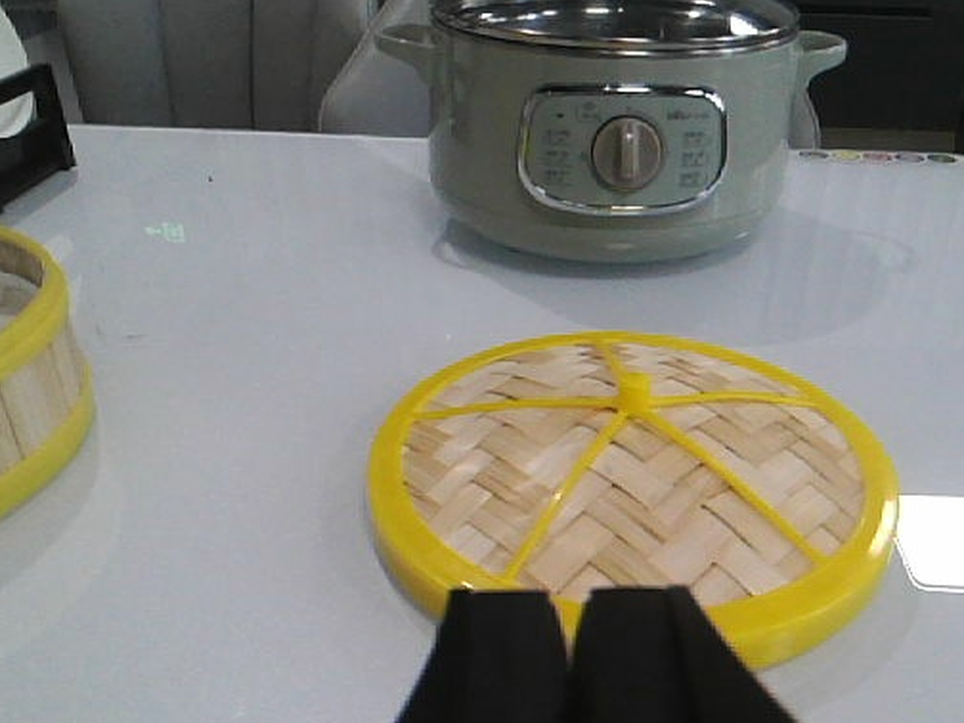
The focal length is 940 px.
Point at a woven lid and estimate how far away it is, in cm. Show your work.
Position in the image: (569, 465)
Opposite edges: (374, 446), (891, 530)
Size in pixels = sqrt((891 - 374)**2 + (530 - 446)**2) = 524 px
Actual size ~ 21.0 cm
Depth = focal length * actual size / size in pixels = 940 * 21.0 / 524 = 37.7 cm
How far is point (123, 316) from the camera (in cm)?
53.7
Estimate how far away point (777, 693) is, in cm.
31.7
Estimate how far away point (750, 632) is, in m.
0.31
